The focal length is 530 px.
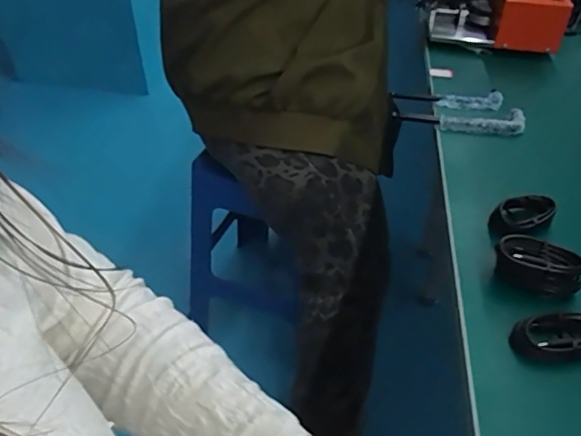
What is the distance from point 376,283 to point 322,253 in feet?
0.37

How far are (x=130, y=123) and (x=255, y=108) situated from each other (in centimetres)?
134.3

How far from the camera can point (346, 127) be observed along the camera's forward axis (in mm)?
894

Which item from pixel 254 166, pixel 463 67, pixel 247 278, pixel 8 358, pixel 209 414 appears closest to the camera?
pixel 8 358

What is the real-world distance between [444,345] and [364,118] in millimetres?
689

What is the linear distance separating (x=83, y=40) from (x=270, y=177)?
146.3 centimetres

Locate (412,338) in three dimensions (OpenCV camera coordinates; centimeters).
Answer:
(32.1, 31.7, 134.1)

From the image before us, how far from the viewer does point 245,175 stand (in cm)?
92.1

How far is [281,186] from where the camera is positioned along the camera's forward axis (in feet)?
2.87

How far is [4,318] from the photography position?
0.21 m

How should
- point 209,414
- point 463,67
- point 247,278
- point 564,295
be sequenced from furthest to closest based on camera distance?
point 247,278 > point 463,67 > point 564,295 > point 209,414

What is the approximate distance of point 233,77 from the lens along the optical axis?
928 mm

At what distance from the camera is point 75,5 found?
198.3cm

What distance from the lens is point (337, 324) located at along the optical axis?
87.5 cm

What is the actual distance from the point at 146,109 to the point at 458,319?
1888 millimetres

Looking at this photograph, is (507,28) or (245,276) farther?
(245,276)

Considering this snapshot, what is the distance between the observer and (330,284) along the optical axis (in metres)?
0.87

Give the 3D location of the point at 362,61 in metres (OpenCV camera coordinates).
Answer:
(0.123, -0.259, 0.893)

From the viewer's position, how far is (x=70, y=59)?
2.05 metres

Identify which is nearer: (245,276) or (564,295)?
(564,295)

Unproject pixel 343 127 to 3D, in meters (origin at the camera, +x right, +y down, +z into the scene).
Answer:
(0.091, -0.150, 0.895)

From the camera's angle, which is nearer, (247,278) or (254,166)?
(254,166)

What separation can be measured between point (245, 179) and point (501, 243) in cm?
54.8
